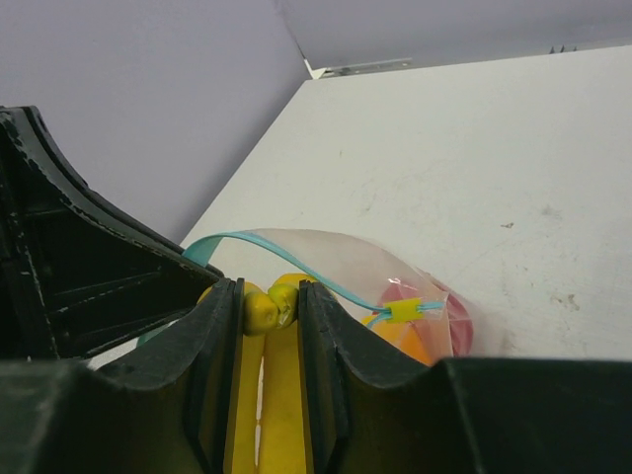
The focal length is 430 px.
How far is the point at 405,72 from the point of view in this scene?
26.99 inches

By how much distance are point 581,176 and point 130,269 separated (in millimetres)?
428

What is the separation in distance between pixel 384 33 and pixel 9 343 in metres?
0.71

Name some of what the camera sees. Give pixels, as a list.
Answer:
- teal zipper (203, 244)
- yellow bananas (282, 386)

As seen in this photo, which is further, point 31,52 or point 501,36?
point 501,36

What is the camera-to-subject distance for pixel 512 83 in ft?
1.85

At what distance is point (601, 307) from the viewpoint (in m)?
0.35

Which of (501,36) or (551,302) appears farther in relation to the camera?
(501,36)

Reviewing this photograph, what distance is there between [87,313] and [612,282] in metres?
0.38

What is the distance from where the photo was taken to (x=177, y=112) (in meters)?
0.65

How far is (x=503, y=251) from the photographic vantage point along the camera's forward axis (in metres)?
0.42

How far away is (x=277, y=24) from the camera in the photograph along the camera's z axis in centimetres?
77.4

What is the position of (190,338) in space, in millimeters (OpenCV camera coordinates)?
(-27, 22, 89)

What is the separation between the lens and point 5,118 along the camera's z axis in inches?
5.22

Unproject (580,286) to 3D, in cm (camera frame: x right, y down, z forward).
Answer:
(21.6, 4.1, 36.8)

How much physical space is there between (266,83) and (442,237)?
47.8 centimetres

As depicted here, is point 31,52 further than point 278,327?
Yes

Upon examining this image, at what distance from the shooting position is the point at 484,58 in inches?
25.85
